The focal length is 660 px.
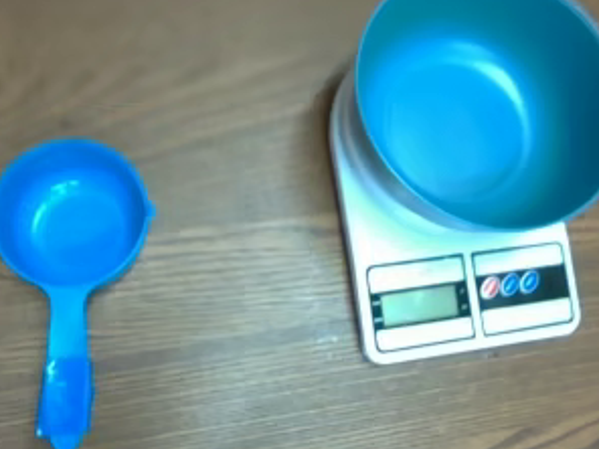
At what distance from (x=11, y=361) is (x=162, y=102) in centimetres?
19.1

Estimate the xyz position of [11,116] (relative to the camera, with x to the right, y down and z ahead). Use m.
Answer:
(-0.189, -0.071, 0.431)

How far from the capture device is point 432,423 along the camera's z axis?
0.427 m

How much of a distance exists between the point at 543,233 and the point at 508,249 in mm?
29

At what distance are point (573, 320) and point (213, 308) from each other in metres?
0.243

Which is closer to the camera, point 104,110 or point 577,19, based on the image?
point 577,19

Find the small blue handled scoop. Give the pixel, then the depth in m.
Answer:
(69, 229), 0.414 m

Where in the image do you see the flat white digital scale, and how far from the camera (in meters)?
(468, 290), 0.433 meters

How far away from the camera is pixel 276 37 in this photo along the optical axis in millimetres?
476

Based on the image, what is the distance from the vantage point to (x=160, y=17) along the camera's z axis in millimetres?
466

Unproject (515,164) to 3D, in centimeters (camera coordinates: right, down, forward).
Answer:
(14.6, -4.0, 44.1)

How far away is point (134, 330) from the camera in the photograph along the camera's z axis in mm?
411

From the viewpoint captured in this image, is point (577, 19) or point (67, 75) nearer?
point (577, 19)

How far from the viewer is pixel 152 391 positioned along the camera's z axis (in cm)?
40.4

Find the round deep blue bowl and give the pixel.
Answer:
(490, 100)

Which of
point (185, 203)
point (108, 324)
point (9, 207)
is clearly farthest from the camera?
point (185, 203)

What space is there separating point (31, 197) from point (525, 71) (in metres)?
0.330

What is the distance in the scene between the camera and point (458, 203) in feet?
1.398

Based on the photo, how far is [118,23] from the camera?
1.506 ft

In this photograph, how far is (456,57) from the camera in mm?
446
